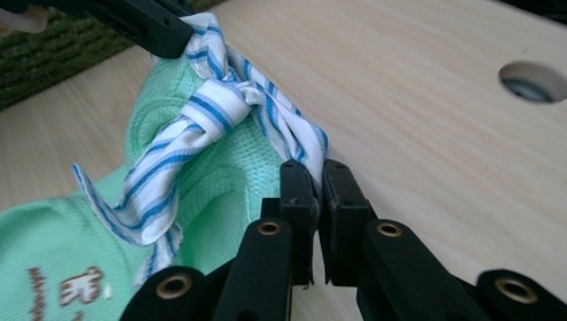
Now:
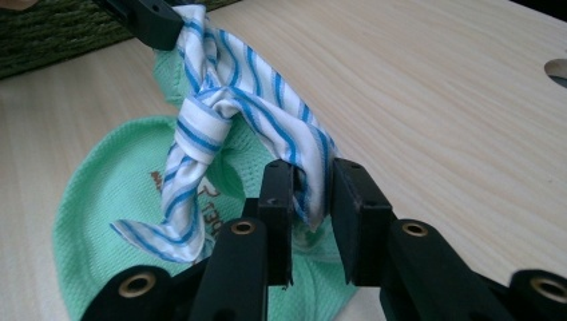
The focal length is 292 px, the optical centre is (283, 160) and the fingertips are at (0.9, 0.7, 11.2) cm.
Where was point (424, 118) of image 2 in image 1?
[364, 148]
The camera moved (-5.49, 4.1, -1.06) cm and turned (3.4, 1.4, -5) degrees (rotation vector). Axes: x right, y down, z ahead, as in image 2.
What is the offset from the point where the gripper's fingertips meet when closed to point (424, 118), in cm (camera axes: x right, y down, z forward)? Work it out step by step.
Match in image 1: (364, 148)
Lens distortion: small
Corrected for the turn = (364, 148) rotated by (-3.4, -1.4, 5) degrees = (356, 172)
Parallax in x = 356 - 424 = -68 px
Pixels from centre = 356 - 283 = 73 px
Depth = (focal length * move right - pixels from centre * move ahead) / parallax = (292 * (-5.49) - 73 * (-1.06)) / (-68) = (-1603.08 - (-77.38)) / (-68) = -1525.7 / (-68) = 22.4 cm
Right of the camera = (x - centre x) * depth / focal length = (424 - 283) * 22.4 / 292 = 10.8 cm
Down from the camera = (y - centre y) * depth / focal length = (118 - 160) * 22.4 / 292 = -3.2 cm
From the fingertips = (right, down, depth) - fingertips = (10.8, -3.2, 22.4) - (0.9, 0.7, 11.2) = (9.9, -3.9, 11.2) cm
Would the fingertips close on that exact spot? no
